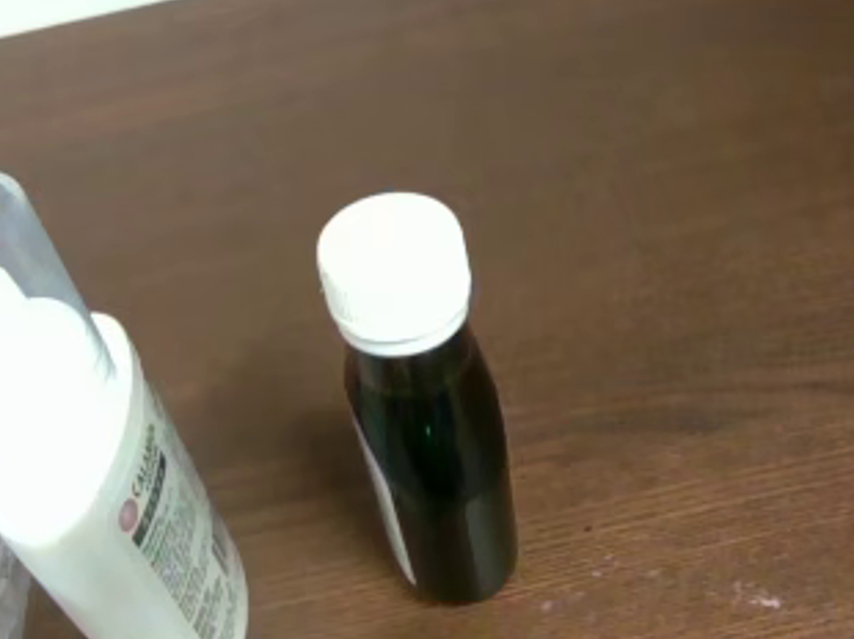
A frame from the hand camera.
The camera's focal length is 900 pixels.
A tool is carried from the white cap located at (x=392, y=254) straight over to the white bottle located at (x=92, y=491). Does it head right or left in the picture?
left

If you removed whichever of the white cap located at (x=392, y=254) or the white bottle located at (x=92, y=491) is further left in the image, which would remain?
the white cap

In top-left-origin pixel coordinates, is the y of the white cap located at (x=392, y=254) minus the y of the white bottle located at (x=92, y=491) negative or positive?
negative

